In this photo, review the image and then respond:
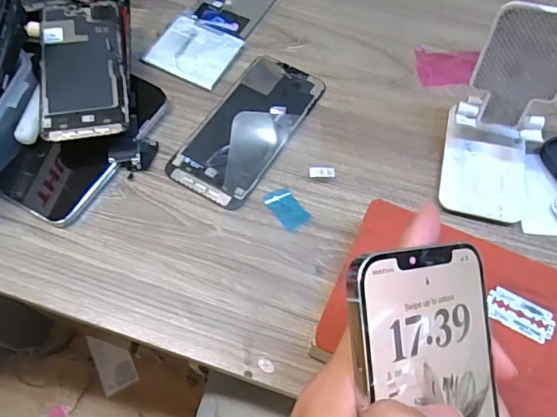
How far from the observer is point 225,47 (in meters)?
0.450

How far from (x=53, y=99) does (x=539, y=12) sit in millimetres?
364

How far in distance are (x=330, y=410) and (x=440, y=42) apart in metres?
0.400

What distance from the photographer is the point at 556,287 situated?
0.307 meters

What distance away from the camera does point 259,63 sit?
0.445 metres

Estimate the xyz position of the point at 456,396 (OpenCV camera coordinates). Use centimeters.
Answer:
(7.4, 7.8, 19.3)

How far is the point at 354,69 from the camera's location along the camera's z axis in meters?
0.449

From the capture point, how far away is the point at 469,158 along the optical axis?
1.270ft

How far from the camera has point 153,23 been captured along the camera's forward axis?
18.64 inches

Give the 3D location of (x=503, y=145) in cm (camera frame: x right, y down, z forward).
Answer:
(19.3, -5.5, 40.0)

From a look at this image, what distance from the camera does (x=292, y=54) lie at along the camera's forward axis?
456mm

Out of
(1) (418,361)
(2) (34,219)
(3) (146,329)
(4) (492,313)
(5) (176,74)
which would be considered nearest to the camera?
(1) (418,361)

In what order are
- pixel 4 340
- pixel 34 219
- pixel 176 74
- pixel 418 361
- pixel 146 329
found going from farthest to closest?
pixel 4 340 → pixel 176 74 → pixel 34 219 → pixel 146 329 → pixel 418 361

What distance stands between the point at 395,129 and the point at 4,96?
0.319 m

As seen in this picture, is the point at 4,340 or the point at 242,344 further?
the point at 4,340

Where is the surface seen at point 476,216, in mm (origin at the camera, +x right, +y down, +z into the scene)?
(157, 6, 368)

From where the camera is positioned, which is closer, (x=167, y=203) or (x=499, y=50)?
(x=499, y=50)

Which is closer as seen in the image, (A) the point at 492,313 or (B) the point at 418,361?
(B) the point at 418,361

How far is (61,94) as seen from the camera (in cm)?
38.2

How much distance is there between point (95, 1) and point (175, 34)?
7.3 cm

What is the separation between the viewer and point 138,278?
0.351 metres

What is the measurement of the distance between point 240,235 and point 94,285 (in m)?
0.113

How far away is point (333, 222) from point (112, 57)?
232mm
